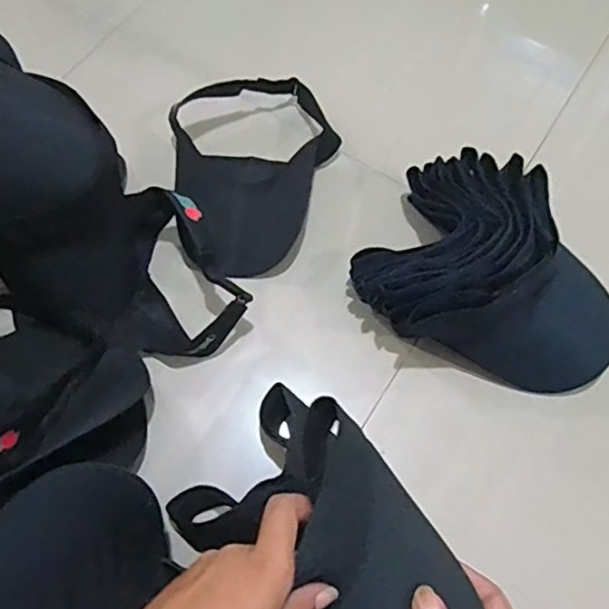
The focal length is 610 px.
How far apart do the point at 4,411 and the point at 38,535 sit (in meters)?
0.198

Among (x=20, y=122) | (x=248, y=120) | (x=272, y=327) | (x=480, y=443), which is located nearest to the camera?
(x=20, y=122)

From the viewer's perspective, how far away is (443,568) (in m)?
0.434

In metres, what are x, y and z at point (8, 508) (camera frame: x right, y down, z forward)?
(-0.241, 0.166, 0.488)

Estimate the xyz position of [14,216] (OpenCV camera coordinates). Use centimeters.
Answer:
(-29.8, -9.1, 60.9)

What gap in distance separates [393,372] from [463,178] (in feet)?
0.747

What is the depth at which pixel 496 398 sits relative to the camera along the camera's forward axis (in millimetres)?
660

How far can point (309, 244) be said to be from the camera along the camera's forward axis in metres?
0.736

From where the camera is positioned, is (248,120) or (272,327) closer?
(272,327)

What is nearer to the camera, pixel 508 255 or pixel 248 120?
pixel 508 255

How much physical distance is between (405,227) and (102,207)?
0.357m

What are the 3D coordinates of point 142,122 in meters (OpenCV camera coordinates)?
(-0.211, -0.237, 0.772)

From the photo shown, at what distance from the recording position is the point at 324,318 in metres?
0.712

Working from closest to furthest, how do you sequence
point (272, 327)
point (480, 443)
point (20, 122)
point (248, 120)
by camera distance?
point (20, 122), point (480, 443), point (272, 327), point (248, 120)

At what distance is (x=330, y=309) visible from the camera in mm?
715

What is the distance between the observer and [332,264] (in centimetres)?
73.2

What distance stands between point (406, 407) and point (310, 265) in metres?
0.204

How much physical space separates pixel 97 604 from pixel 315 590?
177 mm

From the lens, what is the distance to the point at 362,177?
2.544 feet

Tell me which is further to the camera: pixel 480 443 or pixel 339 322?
pixel 339 322

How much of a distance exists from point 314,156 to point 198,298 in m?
0.231

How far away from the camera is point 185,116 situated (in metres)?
0.785

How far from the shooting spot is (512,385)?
0.674m
